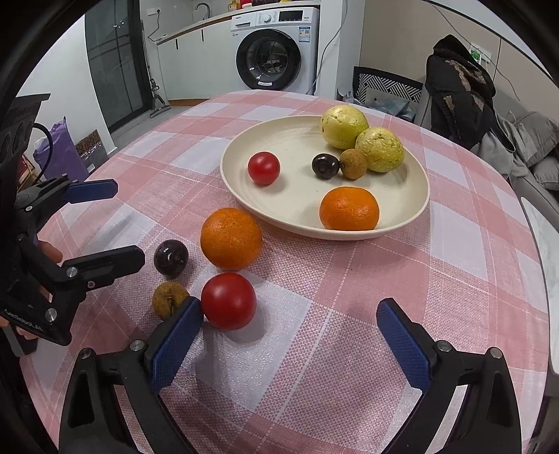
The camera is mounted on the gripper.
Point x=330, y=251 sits 151 millimetres from the camera.
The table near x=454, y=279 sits 134 millimetres from the camera.
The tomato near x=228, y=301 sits 101 millimetres from the camera.
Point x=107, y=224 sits 168 millimetres from the camera.
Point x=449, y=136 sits 657 millimetres from the camera.
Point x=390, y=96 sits 1267 millimetres from the camera.
